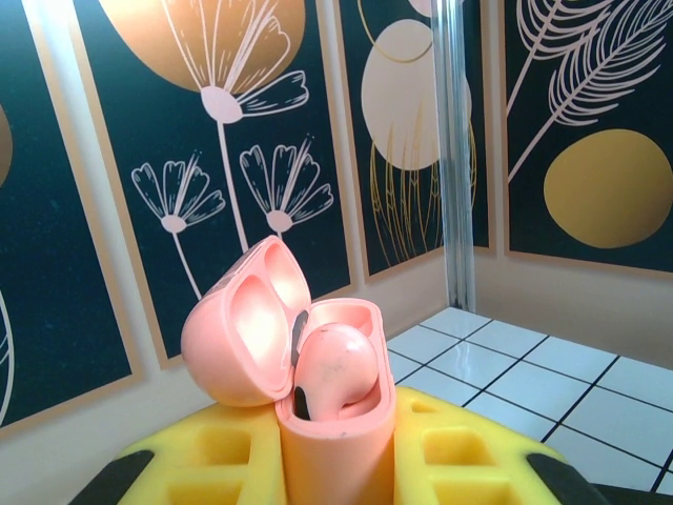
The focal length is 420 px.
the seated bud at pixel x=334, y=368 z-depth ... 7.6 centimetres.
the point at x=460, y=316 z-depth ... 78.0 centimetres.
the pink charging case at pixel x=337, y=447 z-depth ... 6.6 centimetres.
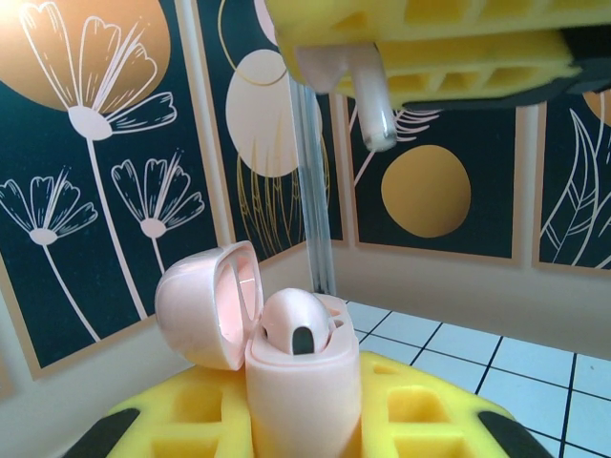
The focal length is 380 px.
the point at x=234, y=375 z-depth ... 7.8 centimetres.
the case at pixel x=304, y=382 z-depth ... 6.2 centimetres.
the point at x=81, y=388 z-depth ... 52.1 centimetres.
